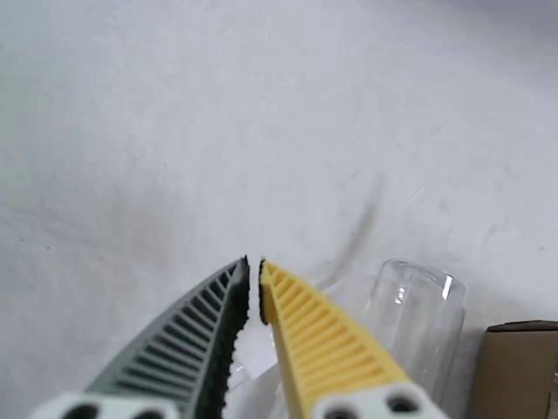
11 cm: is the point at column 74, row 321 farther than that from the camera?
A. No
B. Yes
B. Yes

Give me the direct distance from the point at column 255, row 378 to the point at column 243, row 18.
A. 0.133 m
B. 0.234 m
B. 0.234 m

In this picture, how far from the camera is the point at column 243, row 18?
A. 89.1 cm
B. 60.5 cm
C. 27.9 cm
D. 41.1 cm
C. 27.9 cm

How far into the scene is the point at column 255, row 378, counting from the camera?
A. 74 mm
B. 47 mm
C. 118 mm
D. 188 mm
D. 188 mm

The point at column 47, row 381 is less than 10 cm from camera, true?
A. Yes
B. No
B. No

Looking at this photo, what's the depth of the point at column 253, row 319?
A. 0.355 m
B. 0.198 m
B. 0.198 m

